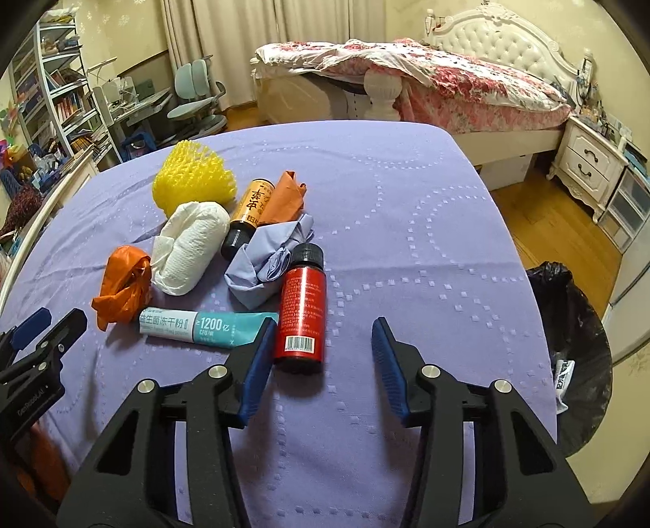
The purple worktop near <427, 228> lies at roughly 17 cm from the camera.
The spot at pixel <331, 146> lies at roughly 26 cm from the camera.
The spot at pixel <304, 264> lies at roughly 13 cm from the camera.
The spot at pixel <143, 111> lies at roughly 126 cm from the camera.
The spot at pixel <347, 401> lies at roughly 10 cm from the camera.
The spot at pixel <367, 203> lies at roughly 19 cm from the camera.
